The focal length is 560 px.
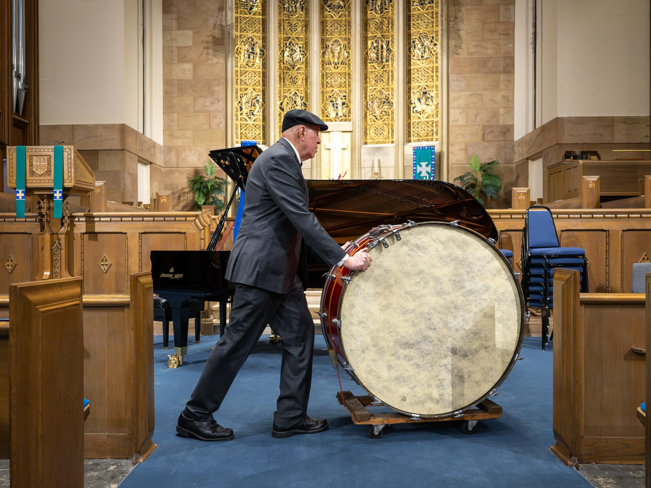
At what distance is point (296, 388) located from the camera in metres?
2.74

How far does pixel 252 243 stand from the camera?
2682 mm

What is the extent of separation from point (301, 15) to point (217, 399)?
1261cm

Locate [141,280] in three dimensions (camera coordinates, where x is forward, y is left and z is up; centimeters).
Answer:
(248, 80, -16)

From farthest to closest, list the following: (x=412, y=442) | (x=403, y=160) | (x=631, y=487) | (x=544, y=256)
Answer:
1. (x=403, y=160)
2. (x=544, y=256)
3. (x=412, y=442)
4. (x=631, y=487)

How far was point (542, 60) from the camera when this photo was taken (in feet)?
36.2

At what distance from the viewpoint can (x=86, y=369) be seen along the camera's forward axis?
2.50 m

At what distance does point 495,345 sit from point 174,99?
38.1 ft

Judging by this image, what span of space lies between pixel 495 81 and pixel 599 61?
2588 mm

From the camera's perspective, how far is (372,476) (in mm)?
2287

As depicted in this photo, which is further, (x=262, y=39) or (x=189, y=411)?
(x=262, y=39)

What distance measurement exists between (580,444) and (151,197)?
11078 mm

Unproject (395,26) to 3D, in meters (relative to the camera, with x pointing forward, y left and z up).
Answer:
(13.12, -1.64, 5.08)

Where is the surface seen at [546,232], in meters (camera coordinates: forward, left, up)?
(5.41, -2.13, 0.11)

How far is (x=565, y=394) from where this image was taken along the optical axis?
2399mm

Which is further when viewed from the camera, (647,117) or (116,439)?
(647,117)

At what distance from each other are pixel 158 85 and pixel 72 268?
7.61 metres

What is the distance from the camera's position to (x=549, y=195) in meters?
9.94

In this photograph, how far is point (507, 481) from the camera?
2213mm

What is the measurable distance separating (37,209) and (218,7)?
875cm

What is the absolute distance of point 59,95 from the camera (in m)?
10.7

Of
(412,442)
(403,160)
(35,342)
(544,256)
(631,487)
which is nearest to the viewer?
(35,342)
